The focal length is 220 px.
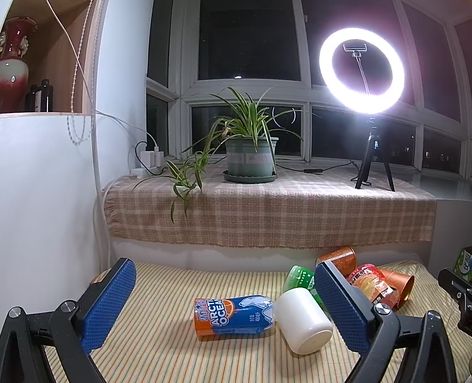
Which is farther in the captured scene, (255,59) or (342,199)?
(255,59)

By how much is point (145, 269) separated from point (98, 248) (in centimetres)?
14.3

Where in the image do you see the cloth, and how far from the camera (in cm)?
(158, 358), 24.1 cm

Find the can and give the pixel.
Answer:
(233,315)

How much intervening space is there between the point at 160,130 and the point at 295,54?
34.89 inches

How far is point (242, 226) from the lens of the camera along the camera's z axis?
1.573 feet

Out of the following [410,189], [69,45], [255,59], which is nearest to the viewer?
[69,45]

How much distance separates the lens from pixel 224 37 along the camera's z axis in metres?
1.05

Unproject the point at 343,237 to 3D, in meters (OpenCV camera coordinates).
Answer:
(0.261, 0.108, 0.471)

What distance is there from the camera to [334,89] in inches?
19.94

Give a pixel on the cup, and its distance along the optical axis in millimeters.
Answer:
[303,321], 258 millimeters

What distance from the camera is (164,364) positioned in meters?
0.23

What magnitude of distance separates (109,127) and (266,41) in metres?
1.02

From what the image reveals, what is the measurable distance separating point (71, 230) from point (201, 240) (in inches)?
12.17

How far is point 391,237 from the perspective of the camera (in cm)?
46.5

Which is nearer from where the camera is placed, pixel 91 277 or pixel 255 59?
pixel 91 277

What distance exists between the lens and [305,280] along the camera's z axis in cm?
36.8

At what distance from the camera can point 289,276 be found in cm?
38.4

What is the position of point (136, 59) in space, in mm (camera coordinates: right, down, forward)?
(-335, -466, 599)

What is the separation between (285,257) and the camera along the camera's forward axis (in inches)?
19.46
